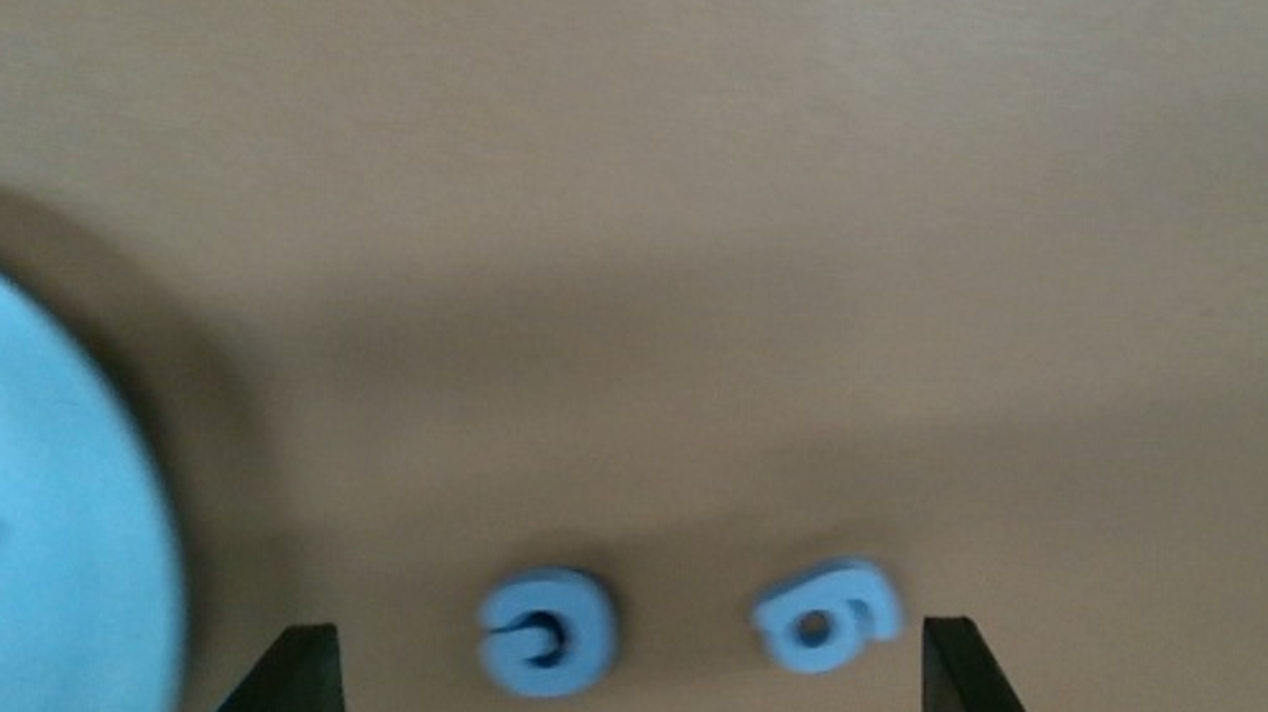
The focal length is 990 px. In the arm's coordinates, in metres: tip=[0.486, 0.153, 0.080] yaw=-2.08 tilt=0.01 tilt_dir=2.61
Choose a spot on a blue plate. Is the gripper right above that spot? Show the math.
Blue plate: pixel (31, 608)
Where the gripper would land: (650, 477)
Error right in the image ~ -0.153 m
Error up in the image ~ -0.029 m
Image right, in the arm's axes = (cos(yaw), sin(yaw)) = (cos(-2.08), sin(-2.08)) = (-0.487, -0.873)
Image up, in the arm's axes = (-sin(yaw), cos(yaw)) = (0.873, -0.487)
Move = error right * image right + error up * image up = -0.153 * (-0.487, -0.873) + (-0.029) * (0.873, -0.487) = (0.049, 0.148) m
Goal = tip + move = (0.486, 0.153) + (0.049, 0.148) = (0.535, 0.301) m
Distance to move = sqrt(0.049**2 + 0.148**2) = 0.156 m
Lined up (within 0.02 m)? 0.156 >= 0.02, so no
